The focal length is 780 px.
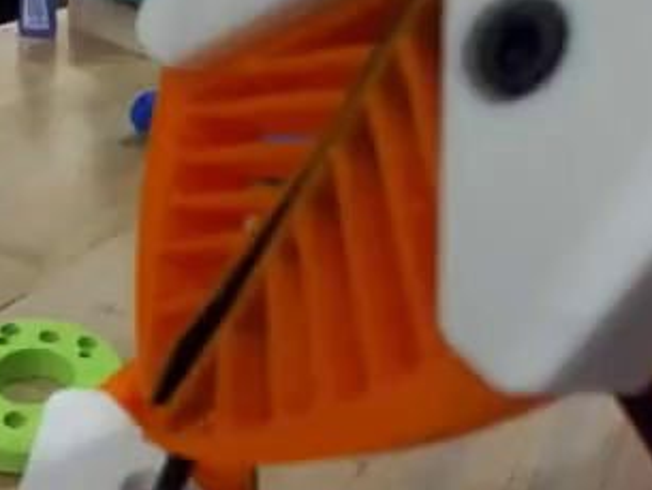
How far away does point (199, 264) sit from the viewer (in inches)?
5.77

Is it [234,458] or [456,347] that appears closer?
[456,347]

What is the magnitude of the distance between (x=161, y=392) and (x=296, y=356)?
0.031 meters

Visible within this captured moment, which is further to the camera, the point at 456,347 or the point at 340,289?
the point at 340,289

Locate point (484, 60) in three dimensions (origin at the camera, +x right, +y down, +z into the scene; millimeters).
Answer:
(19, -22, 99)

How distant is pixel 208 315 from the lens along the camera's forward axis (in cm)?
13.6

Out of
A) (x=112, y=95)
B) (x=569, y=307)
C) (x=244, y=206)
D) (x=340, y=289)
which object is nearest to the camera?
(x=569, y=307)

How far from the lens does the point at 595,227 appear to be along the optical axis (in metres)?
0.087

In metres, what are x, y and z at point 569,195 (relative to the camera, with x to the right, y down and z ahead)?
(0.026, -0.005, 0.089)

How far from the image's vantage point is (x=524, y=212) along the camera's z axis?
9.2 cm

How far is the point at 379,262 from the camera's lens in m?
0.117

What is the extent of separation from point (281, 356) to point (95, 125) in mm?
543

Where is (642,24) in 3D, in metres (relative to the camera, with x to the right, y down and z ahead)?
(0.033, -0.023, 0.087)

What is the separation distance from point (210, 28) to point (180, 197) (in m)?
0.031

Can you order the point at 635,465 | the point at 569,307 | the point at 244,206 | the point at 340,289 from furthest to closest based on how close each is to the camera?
the point at 635,465, the point at 244,206, the point at 340,289, the point at 569,307

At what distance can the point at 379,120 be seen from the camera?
118mm

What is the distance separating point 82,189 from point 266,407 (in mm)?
444

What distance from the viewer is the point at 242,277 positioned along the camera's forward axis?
0.442ft

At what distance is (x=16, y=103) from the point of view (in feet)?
2.047

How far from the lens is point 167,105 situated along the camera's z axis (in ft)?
0.484

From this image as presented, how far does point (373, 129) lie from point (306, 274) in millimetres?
24

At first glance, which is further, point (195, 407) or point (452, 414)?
point (195, 407)

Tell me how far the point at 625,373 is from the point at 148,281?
0.286ft
